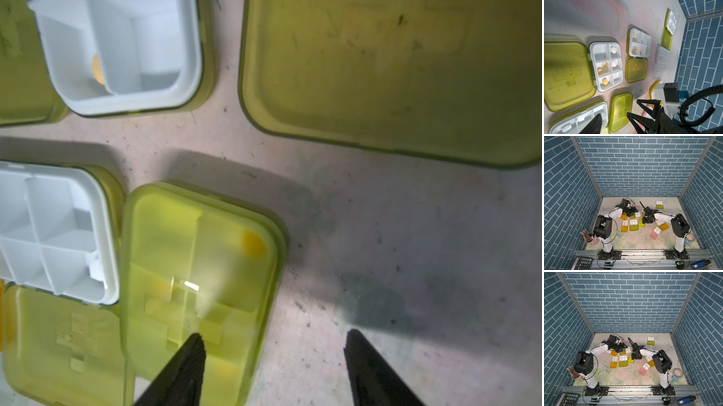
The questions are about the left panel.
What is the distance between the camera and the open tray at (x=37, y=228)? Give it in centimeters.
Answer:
11.3cm
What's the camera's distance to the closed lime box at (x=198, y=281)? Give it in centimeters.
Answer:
10.1cm
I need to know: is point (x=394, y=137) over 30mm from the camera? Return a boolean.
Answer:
True
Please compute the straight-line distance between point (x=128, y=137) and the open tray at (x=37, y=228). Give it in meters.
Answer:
0.064m
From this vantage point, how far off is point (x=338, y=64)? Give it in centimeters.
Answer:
8.2cm
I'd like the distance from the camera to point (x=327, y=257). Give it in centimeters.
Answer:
9.9cm
